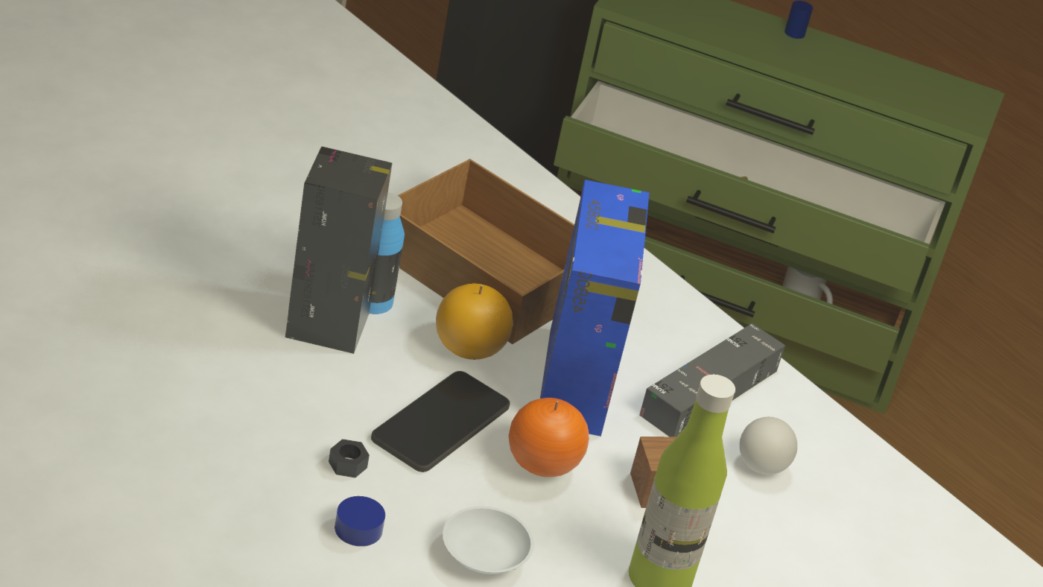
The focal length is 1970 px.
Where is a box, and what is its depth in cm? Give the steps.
Pixel: (337, 249)
Opposite edges: (321, 346), (351, 153)
Size in the image = √((351 − 321)² + (346 − 153)²) = 195 px
Real size ≈ 20.3 cm
Depth = focal length × real size / size in the image = 1970 × 20.3 / 195 = 205.1 cm
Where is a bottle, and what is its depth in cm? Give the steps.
Pixel: (685, 494)
Opposite edges: (656, 474), (720, 493)
Size in the image = √((720 − 656)² + (493 − 474)²) = 67 px
Real size ≈ 5.8 cm
Depth = focal length × real size / size in the image = 1970 × 5.8 / 67 = 170.5 cm
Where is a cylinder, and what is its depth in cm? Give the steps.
Pixel: (360, 521)
Opposite edges: (355, 545), (364, 496)
Size in the image = √((364 − 355)² + (545 − 496)²) = 50 px
Real size ≈ 4.7 cm
Depth = focal length × real size / size in the image = 1970 × 4.7 / 50 = 185.2 cm
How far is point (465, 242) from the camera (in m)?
2.15
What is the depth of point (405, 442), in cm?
187.3
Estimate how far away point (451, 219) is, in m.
2.18
